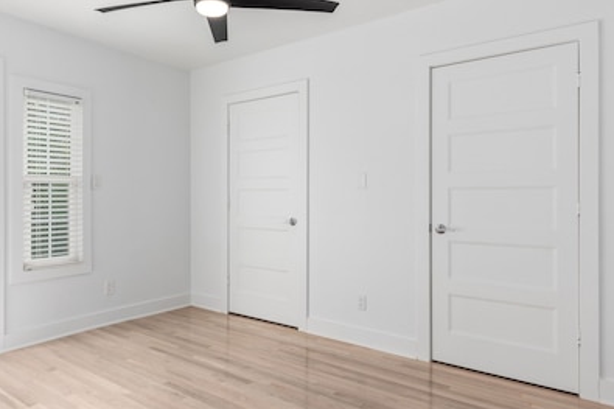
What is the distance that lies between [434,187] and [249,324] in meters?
2.13

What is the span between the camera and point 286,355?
11.8 feet

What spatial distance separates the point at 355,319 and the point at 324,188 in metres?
1.13

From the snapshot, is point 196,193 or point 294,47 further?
point 196,193

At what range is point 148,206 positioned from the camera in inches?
180

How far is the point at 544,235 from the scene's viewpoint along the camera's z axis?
125 inches

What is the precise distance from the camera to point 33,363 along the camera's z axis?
10.4ft

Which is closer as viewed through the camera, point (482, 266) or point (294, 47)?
point (482, 266)

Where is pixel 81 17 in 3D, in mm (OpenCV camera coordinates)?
(-1791, -1482, 3440)

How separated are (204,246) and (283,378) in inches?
86.3

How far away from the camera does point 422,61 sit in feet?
11.8

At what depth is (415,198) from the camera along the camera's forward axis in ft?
11.9

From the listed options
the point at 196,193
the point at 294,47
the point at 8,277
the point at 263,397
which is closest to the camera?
the point at 263,397

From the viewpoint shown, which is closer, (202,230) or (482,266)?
(482,266)

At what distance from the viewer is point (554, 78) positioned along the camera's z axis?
3138 mm

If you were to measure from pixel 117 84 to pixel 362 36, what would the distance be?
231 centimetres

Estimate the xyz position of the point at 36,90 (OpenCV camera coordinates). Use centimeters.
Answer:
(-225, -94, 356)

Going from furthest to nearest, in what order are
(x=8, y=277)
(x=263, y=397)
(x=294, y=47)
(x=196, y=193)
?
(x=196, y=193) → (x=294, y=47) → (x=8, y=277) → (x=263, y=397)

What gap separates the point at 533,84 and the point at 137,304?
3.82 m

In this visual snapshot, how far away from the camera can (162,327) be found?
13.7 ft

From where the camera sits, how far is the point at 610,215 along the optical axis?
3002mm

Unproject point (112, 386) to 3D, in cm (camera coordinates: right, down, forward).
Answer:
(-125, 117, 286)

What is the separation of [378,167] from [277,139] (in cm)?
109
